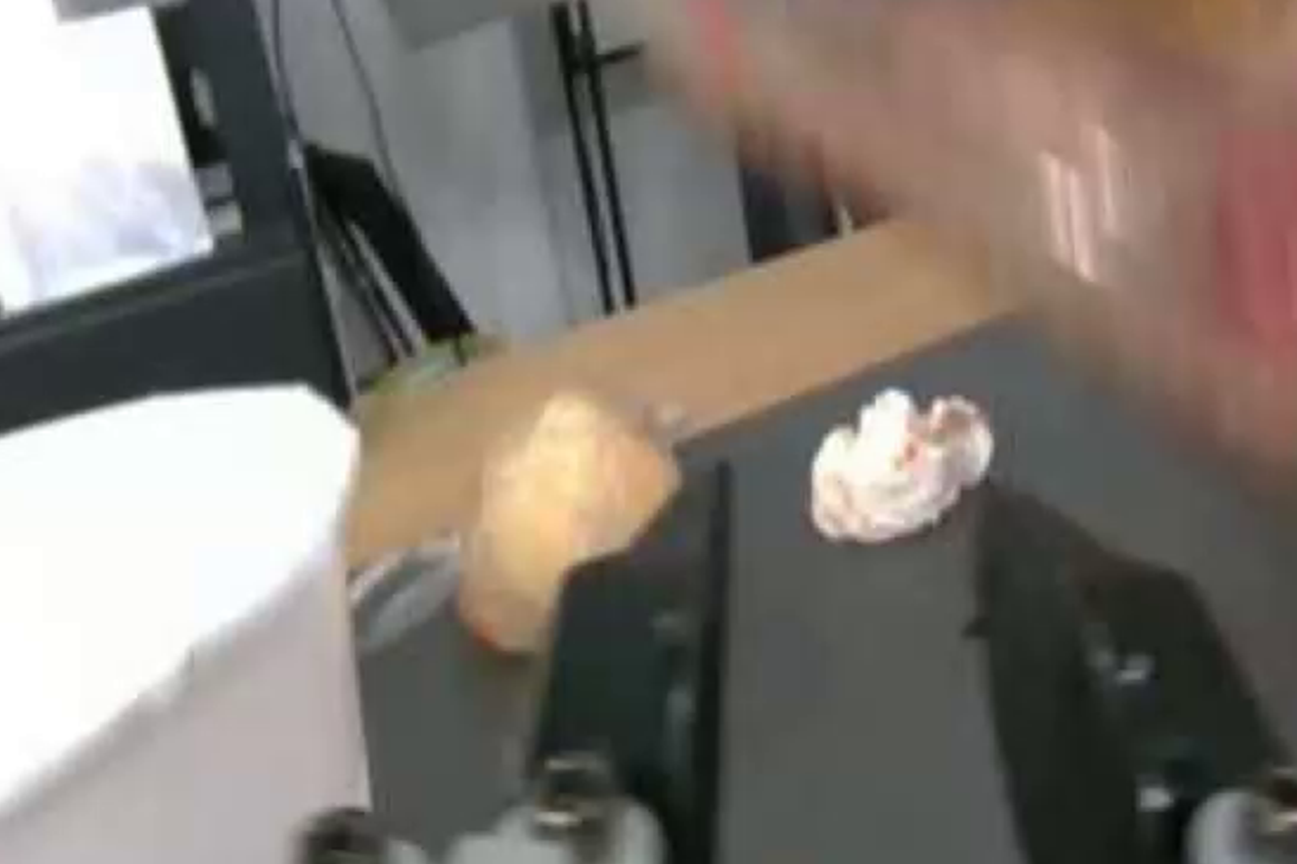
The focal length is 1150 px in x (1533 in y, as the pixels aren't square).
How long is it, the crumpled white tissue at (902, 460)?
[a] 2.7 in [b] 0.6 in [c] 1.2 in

[a]

